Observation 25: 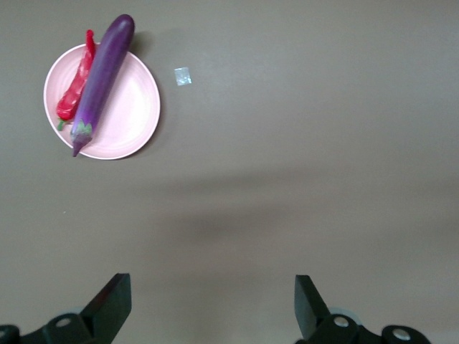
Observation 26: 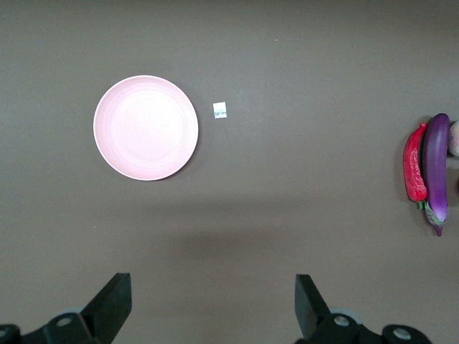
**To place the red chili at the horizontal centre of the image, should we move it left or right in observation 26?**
left

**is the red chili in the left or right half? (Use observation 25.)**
left

